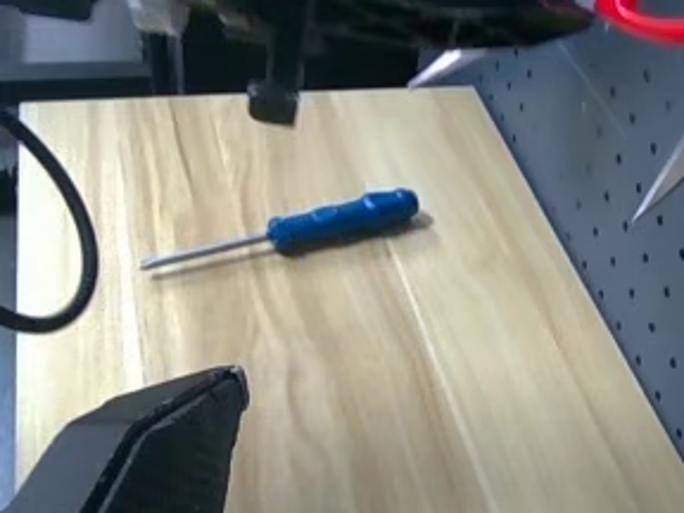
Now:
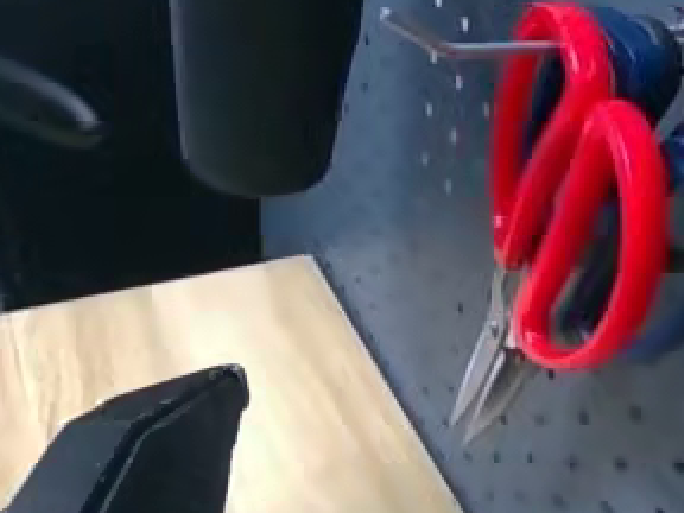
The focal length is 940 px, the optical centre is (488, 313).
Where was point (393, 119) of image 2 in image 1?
out of view
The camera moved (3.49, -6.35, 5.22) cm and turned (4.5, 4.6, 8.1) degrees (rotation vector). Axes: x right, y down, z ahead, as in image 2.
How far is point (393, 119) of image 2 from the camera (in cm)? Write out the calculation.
In image 1: out of view, so can't triangulate
Depth ≈ 44.3 cm
